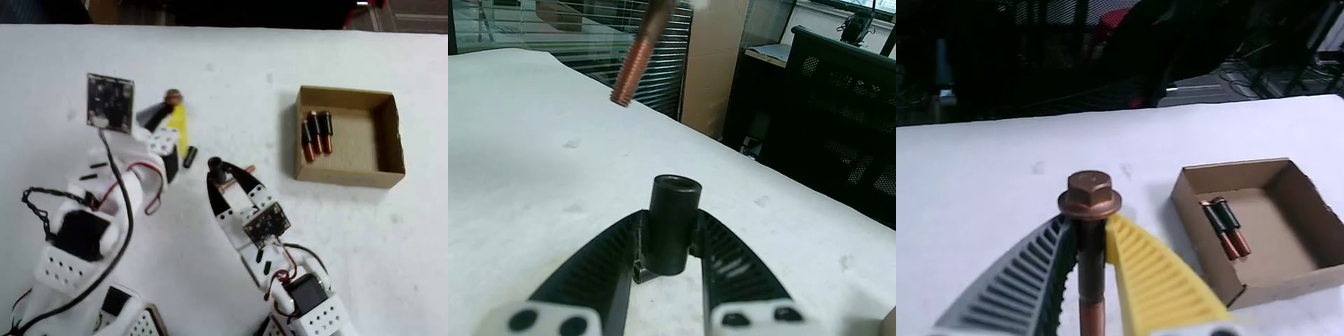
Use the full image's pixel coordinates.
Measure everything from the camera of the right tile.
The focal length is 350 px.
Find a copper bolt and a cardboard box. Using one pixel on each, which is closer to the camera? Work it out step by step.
Copper bolt: at (1090, 245), depth ≈ 11.5 cm
Cardboard box: at (1205, 257), depth ≈ 35.9 cm
Compare the depths: 11.5 < 35.9
Closer to the camera: copper bolt
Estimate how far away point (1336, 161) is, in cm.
52.6
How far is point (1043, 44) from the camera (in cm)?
56.3
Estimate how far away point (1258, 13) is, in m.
2.021
